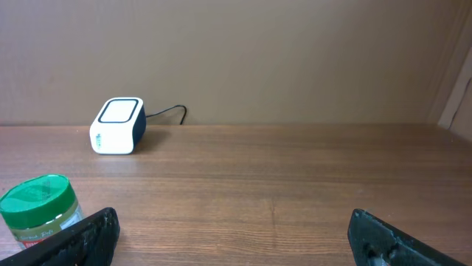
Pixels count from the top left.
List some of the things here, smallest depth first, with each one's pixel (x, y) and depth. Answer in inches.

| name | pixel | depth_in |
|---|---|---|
| jar with green lid | [35, 210] | 9.8 |
| white electronic device | [120, 123] | 19.4 |

